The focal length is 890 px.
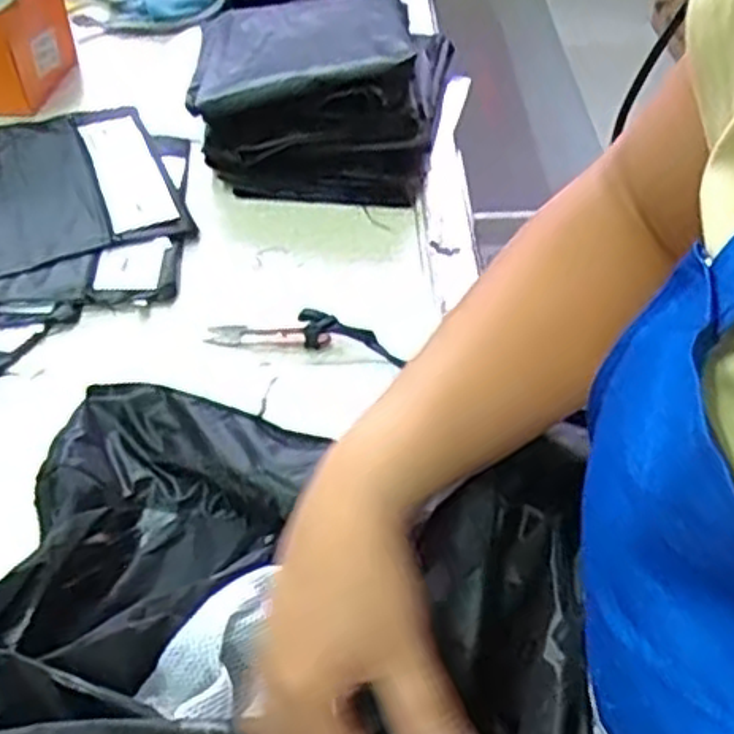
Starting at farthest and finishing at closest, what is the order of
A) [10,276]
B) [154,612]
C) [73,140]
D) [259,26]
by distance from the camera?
[259,26] → [73,140] → [10,276] → [154,612]

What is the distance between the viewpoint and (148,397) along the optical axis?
63.4 cm

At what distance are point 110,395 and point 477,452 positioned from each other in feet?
1.132

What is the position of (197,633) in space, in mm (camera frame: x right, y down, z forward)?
(-95, 149, 496)

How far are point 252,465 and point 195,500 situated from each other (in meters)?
0.052

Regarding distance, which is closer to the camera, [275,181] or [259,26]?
[275,181]

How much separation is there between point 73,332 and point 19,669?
14.05 inches

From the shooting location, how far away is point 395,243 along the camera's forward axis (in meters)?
0.855

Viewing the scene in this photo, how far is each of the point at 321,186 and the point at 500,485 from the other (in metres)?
0.529

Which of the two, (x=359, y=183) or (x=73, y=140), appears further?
(x=73, y=140)

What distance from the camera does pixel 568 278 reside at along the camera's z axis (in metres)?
0.402

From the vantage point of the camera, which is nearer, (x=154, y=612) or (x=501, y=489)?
(x=501, y=489)

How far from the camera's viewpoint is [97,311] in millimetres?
758

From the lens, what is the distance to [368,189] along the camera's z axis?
35.14 inches

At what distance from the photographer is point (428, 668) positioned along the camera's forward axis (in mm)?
364

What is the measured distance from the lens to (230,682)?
481 mm

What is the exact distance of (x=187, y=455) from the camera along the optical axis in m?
0.607

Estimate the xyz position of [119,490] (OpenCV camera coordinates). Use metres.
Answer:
(-0.171, 0.085, 0.612)

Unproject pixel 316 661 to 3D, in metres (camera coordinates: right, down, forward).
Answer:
(-0.020, 0.118, 0.354)

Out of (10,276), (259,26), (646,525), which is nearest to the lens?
(646,525)

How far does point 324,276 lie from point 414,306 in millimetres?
89

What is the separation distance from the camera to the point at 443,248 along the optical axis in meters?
0.835

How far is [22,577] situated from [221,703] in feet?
0.428
